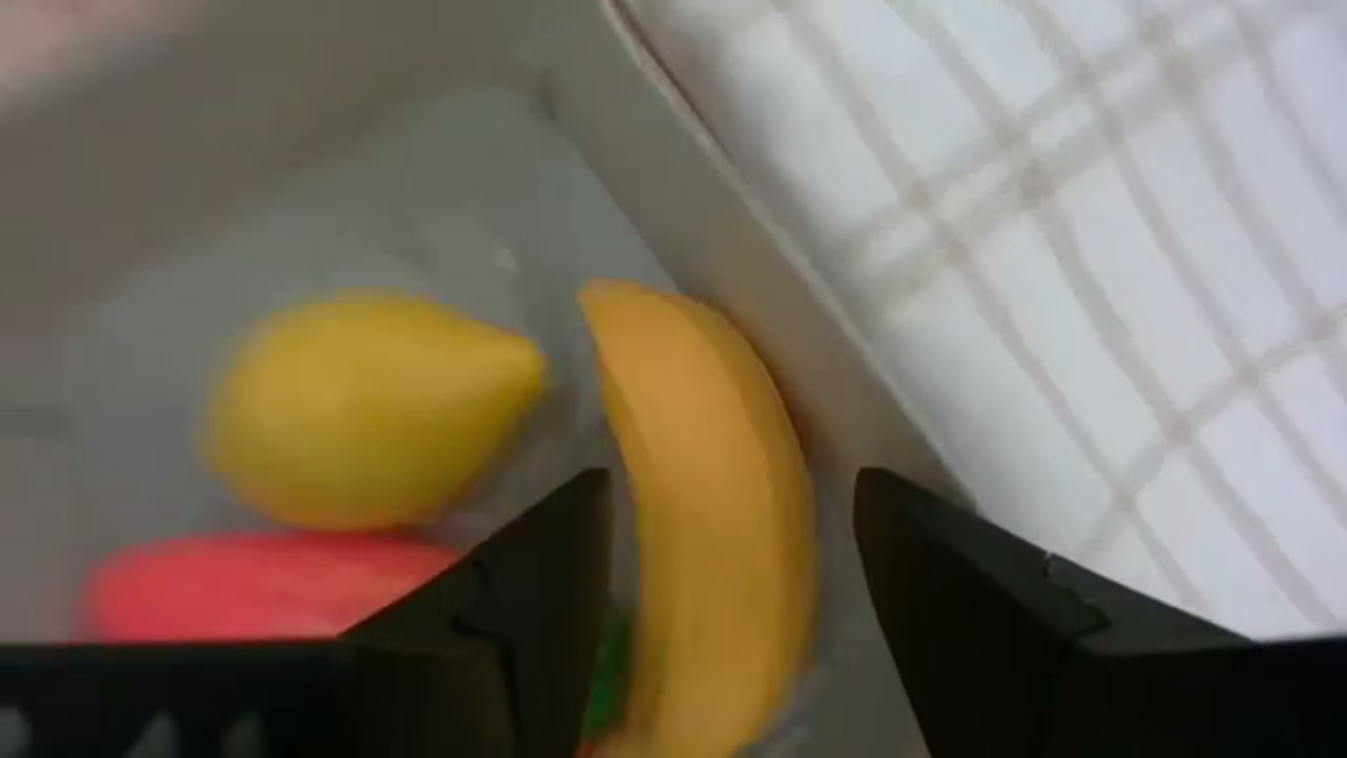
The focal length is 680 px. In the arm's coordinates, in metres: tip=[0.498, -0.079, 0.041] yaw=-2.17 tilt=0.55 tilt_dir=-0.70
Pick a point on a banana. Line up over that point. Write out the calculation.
Banana: at (706, 495)
Going straight down, the gripper lands at: (737, 505)
Error right in the image ≈ -0.005 m
Error up in the image ≈ 0.002 m
Image right, in the arm's axes = (cos(yaw), sin(yaw)) = (cos(-2.17), sin(-2.17)) = (-0.564, -0.826)
Image up, in the arm's axes = (-sin(yaw), cos(yaw)) = (0.826, -0.564)
Move = error right × image right + error up × image up = -0.005 × (-0.564, -0.826) + 0.002 × (0.826, -0.564) = (0.004, 0.003) m
Target = tip + move = (0.498, -0.079) + (0.004, 0.003) = (0.502, -0.076) m
Length of the move = √(0.004² + 0.003²) = 0.005 m
Lined up before the move (within 0.02 m)? 0.005 < 0.02, so yes
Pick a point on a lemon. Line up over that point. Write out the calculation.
Lemon: at (371, 411)
Going straight down, the gripper lands at: (737, 505)
Error right in the image ≈ -0.059 m
Error up in the image ≈ 0.015 m
Image right, in the arm's axes = (cos(yaw), sin(yaw)) = (cos(-2.17), sin(-2.17)) = (-0.564, -0.826)
Image up, in the arm's axes = (-sin(yaw), cos(yaw)) = (0.826, -0.564)
Move = error right × image right + error up × image up = -0.059 × (-0.564, -0.826) + 0.015 × (0.826, -0.564) = (0.046, 0.040) m
Target = tip + move = (0.498, -0.079) + (0.046, 0.040) = (0.544, -0.039) m
Length of the move = √(0.046² + 0.040²) = 0.061 m
Lined up before the move (within 0.02 m)? 0.061 ≥ 0.02, so no
